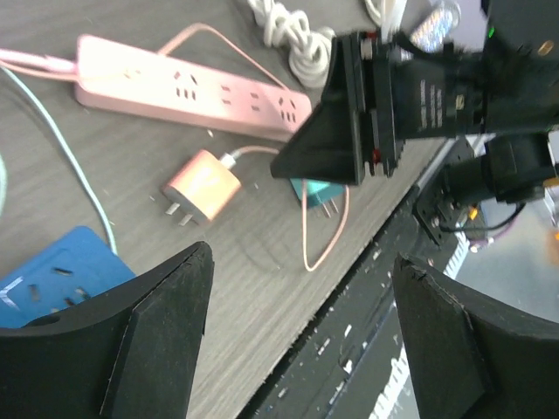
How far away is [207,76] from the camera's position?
32.2 centimetres

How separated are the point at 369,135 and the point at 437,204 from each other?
0.275 metres

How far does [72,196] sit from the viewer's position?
273 mm

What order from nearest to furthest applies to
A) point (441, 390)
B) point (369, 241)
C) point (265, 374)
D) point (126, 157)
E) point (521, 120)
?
point (441, 390), point (521, 120), point (126, 157), point (265, 374), point (369, 241)

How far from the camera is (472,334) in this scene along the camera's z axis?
7.5cm

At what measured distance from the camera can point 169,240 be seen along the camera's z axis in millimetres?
303

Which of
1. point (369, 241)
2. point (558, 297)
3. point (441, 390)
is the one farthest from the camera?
point (558, 297)

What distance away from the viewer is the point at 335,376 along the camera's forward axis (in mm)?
355

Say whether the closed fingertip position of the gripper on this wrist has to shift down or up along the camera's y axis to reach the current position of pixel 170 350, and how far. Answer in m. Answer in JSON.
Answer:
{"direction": "down", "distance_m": 0.020}

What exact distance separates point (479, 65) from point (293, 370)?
0.917 ft

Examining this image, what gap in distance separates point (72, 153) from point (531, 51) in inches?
11.28

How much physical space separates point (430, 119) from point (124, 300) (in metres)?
0.214

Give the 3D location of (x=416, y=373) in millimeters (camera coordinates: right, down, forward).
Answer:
(42, 51, 113)

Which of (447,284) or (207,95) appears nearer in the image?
(447,284)

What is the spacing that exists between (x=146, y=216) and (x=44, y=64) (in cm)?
12.1

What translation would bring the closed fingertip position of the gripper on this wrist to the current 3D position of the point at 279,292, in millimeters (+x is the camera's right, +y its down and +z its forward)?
(-8, 57, 195)

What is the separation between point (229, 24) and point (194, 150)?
0.145m

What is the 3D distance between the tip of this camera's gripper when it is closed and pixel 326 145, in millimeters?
143

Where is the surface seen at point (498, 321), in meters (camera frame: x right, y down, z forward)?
(0.044, 0.023, 0.072)

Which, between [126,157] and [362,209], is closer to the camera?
[126,157]

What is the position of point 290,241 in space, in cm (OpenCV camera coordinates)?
(1.1, 3.1, 36.3)

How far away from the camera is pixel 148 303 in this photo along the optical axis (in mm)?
91

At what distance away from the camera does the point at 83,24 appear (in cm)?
30.4

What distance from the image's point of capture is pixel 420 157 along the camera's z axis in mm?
512

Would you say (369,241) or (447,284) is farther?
(369,241)

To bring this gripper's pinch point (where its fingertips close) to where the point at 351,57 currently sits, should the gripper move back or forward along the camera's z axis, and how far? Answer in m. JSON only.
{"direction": "forward", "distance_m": 0.078}

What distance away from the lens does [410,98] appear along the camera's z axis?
0.237 metres
